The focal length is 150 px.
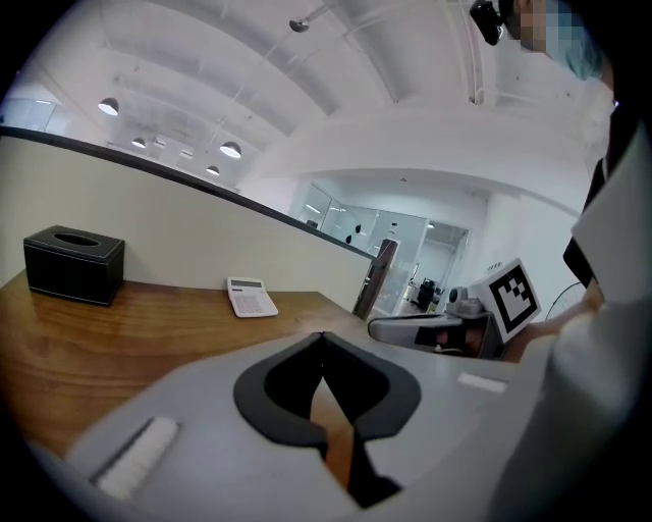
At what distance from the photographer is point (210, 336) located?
0.224 metres

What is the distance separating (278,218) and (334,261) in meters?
0.394

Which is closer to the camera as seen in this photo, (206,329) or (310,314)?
(206,329)

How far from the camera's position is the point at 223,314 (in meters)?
0.302

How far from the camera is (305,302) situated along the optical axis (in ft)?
1.818

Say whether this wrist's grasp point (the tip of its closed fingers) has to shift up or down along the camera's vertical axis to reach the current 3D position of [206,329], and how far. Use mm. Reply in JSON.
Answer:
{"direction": "down", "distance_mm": 85}

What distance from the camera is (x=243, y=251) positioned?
42.3 cm

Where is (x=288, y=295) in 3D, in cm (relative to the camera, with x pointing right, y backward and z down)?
(-13.8, -56.2, 14.2)

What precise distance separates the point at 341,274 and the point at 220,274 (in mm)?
630

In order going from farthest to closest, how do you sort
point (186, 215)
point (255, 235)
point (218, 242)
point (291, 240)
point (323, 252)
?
point (323, 252) → point (291, 240) → point (255, 235) → point (218, 242) → point (186, 215)

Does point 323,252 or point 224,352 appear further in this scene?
point 323,252

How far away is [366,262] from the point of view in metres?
1.085

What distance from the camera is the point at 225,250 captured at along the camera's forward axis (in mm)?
381

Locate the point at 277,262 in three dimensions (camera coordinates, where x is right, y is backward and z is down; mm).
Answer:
(-167, -526, 17)

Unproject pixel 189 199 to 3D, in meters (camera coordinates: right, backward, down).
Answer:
(-0.315, -0.277, -0.136)

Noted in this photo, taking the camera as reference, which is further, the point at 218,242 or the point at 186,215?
the point at 218,242

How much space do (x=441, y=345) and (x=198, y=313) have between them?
410mm

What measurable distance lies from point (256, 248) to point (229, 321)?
0.761ft

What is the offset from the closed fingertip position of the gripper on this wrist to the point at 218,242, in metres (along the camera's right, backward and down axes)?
(-0.292, -0.251, -0.095)

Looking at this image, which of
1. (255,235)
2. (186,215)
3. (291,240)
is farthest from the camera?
(291,240)

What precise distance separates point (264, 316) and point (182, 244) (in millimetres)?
273

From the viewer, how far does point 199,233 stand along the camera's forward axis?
31.8 centimetres

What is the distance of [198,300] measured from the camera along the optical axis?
30.3cm

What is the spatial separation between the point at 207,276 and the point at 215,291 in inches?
1.85

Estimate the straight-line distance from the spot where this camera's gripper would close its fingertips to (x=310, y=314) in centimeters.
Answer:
39.1

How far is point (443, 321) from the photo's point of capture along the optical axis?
0.115m
